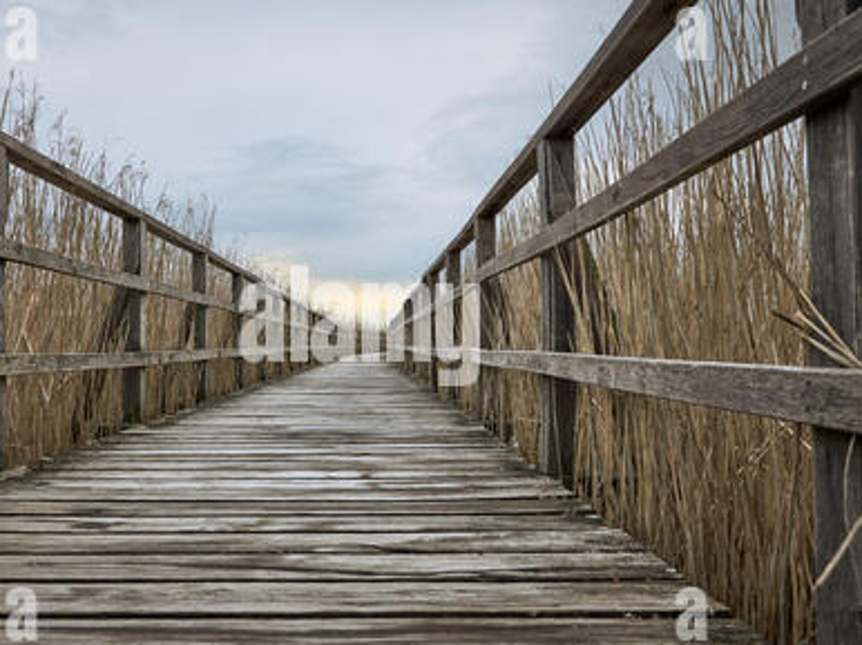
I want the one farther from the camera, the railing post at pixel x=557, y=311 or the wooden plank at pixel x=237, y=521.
the railing post
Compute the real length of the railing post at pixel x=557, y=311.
roughly 3.3 ft
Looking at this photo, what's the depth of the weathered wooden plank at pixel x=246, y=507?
roughly 9.3 ft
